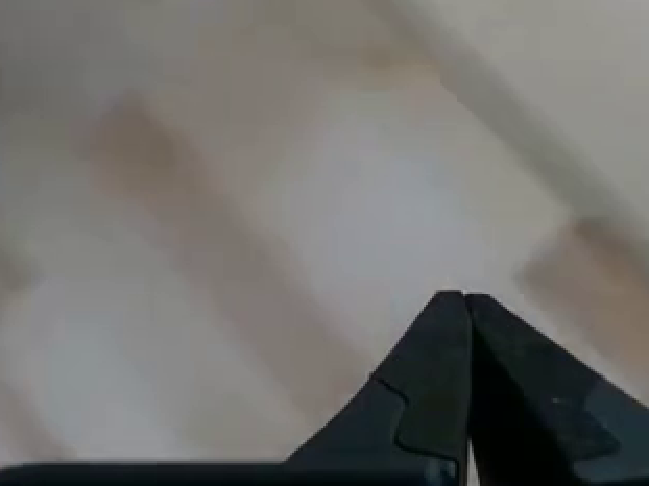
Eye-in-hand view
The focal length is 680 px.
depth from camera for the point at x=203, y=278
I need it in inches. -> 10.2
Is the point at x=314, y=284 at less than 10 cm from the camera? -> No
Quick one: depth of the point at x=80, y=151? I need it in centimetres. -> 27.9
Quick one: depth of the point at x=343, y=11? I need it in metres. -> 0.256
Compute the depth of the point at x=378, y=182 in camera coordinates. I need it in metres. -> 0.245
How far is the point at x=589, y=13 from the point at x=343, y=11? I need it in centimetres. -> 9.2
